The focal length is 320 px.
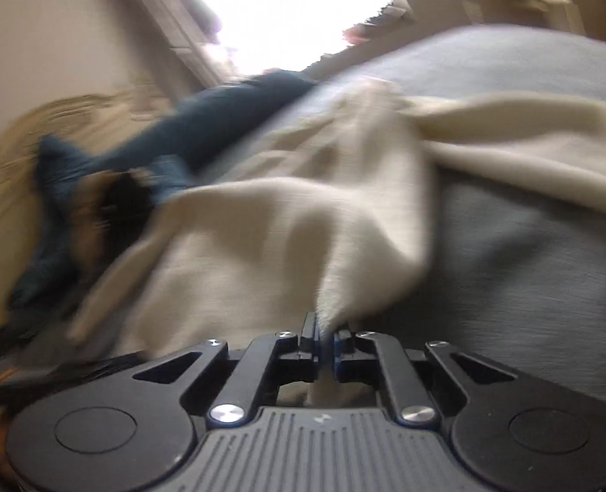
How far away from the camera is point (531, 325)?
126mm

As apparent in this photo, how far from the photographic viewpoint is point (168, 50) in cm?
221.7

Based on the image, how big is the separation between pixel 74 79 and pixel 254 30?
172.6cm

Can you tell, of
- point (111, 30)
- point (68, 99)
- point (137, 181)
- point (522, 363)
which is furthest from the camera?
point (111, 30)

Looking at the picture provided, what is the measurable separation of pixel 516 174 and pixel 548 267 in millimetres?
86

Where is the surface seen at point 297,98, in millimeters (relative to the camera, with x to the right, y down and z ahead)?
(-31, -646, 1327)

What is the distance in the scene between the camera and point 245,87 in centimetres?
125.0

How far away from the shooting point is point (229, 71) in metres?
2.48

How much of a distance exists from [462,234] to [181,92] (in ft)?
9.24

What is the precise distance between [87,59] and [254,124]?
1547mm

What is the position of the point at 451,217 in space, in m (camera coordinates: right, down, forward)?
(0.110, -0.022, 0.223)

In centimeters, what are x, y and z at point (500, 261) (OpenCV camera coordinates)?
(11.7, 0.9, 16.7)

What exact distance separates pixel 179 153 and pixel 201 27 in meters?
2.04

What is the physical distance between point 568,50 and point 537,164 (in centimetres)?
54.2

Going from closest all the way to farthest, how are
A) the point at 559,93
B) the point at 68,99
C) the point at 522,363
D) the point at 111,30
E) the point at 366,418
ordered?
the point at 366,418 → the point at 522,363 → the point at 559,93 → the point at 68,99 → the point at 111,30

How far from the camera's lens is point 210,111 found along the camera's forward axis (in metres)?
1.15

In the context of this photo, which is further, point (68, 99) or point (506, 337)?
point (68, 99)

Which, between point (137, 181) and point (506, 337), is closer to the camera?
point (506, 337)

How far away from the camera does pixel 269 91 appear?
1261 millimetres

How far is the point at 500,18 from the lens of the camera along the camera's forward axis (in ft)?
4.53

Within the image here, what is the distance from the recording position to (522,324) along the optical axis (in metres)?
0.13

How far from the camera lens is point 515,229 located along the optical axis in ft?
0.58

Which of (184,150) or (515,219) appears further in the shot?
(184,150)
